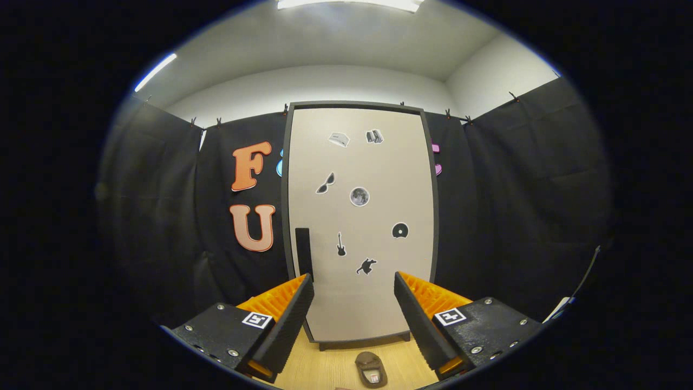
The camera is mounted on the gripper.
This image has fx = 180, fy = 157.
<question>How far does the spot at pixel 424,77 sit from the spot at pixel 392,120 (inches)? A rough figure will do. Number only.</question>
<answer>62</answer>
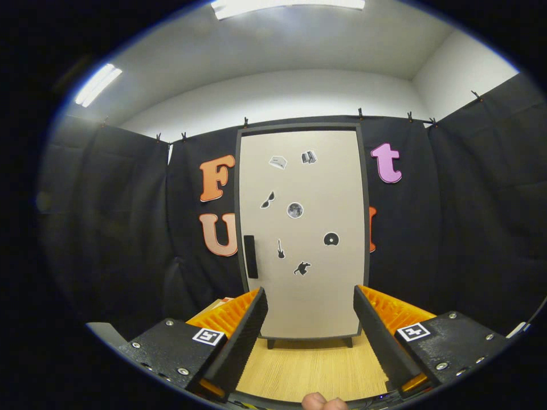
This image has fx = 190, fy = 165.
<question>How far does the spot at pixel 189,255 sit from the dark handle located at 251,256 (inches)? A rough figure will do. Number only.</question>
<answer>31</answer>
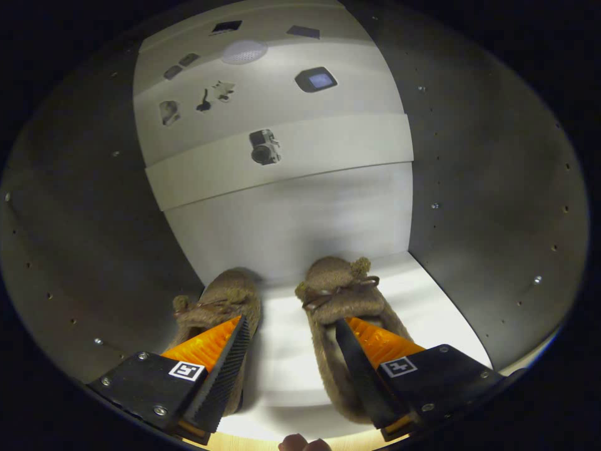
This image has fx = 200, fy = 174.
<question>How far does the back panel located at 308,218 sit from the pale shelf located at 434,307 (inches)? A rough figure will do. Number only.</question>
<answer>8</answer>
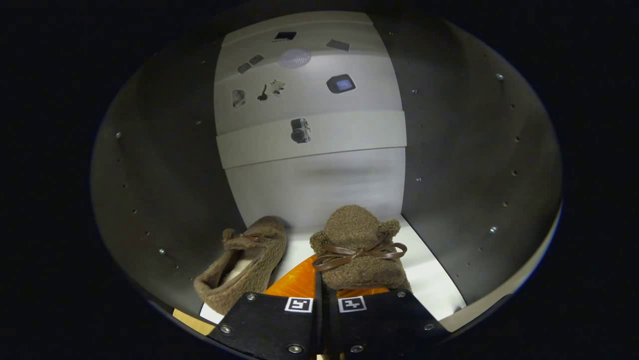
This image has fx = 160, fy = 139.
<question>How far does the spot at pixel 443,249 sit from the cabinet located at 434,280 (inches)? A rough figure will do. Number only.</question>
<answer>2</answer>
